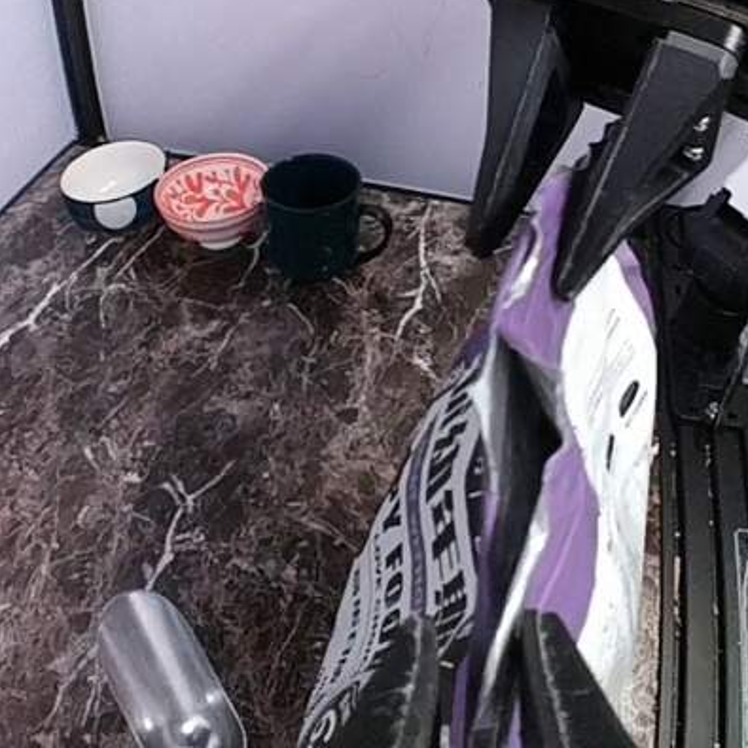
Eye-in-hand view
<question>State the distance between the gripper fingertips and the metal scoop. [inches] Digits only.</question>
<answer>11.4</answer>
